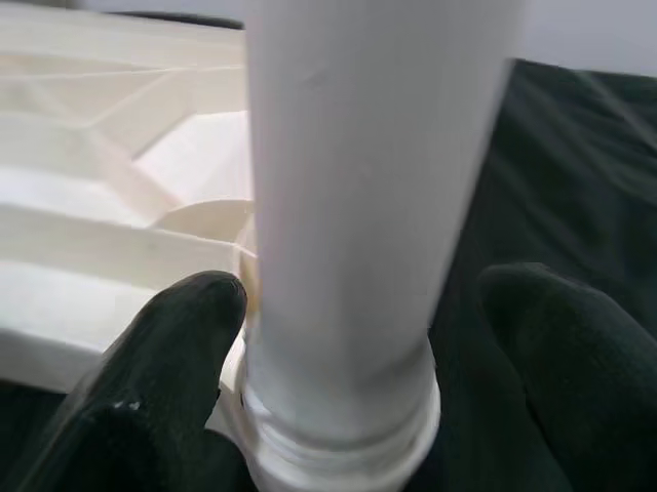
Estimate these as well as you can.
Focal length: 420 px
Prompt: From the camera, how far is pixel (633, 120), in metres? Answer in a sentence.
Response: Its depth is about 0.407 meters.

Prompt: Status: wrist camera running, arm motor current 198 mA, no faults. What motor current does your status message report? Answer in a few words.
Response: 198 mA

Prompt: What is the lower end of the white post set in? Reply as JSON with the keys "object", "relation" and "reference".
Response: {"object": "white post", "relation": "in", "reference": "pale plastic socket"}

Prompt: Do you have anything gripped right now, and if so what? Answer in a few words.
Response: Nothing gripped; fingers are open

Prompt: What's the distance from my viewpoint to pixel (305, 181), in metres? Answer in a sentence.
Response: It's about 0.065 meters away.

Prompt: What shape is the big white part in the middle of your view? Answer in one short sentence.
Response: It is a long, smooth cylinder.

